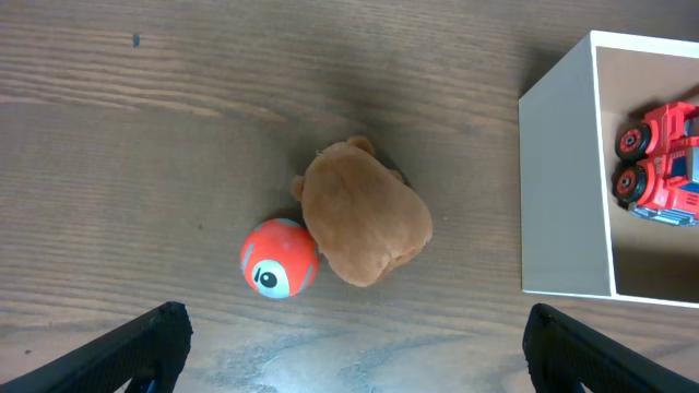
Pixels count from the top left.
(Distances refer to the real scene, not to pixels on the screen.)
How far would I have to move to get from point <324, 195> to point <154, 342> in a straight line? Round it.
They're about 0.16 m apart.
I'm trying to figure out how much farther back point <97, 254> is than point <154, 342>. Any idea? Round it.
0.21 m, approximately.
What's the z-distance of point <573, 308> from the camera? Round it.
Looks like 0.31 m.
From the camera, how far is point <526, 32>? Round it.
0.37 m, roughly.
Is the distance from the camera to point <324, 195> greater than the distance to point <234, 255>?
nope
Give me the range from the camera to point <198, 354>. Round it.
0.28 m.
